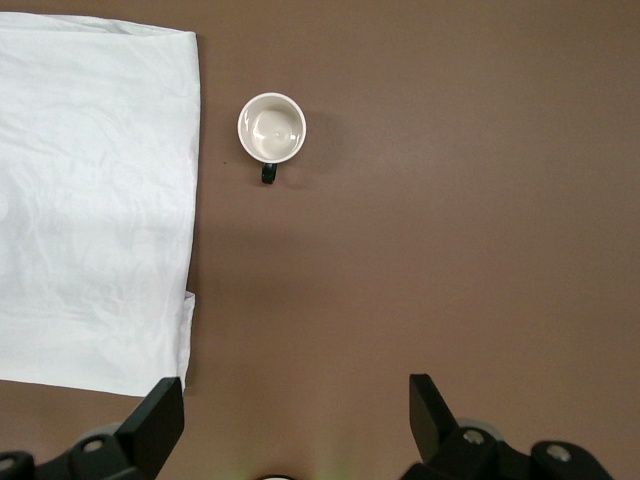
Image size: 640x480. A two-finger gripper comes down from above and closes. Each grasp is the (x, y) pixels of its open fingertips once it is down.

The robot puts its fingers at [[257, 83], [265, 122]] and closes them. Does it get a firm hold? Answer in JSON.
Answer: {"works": true}

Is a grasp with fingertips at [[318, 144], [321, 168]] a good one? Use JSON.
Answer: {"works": false, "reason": "misses"}

